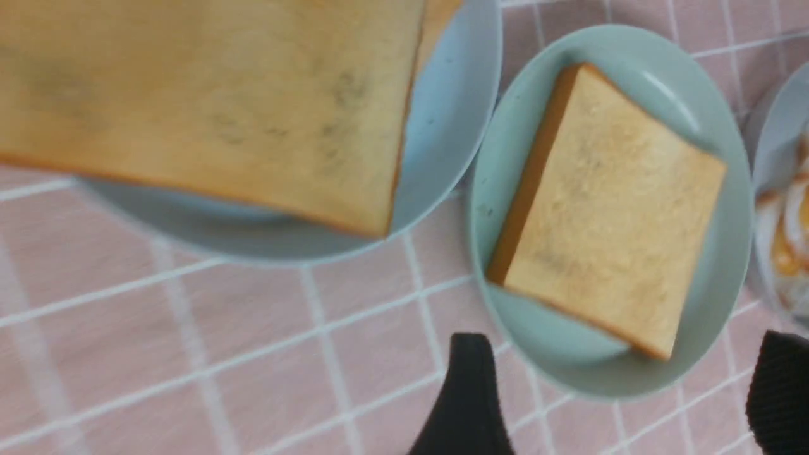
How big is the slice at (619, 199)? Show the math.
Real size ≈ 10.7 cm
Edge pixels: (577, 317), (650, 117)
Size in pixels = √((650 - 577)² + (317 - 117)²) = 213 px
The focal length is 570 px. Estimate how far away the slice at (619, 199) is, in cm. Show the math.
Depth = focal length · real size / size in pixels = 570 · 10.7 / 213 = 28.6 cm
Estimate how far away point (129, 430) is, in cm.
20.7
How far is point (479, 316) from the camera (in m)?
0.269
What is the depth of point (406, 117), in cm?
19.1
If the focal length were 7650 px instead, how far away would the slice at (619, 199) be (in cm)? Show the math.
Depth = focal length · real size / size in pixels = 7650 · 10.7 / 213 = 384.3 cm
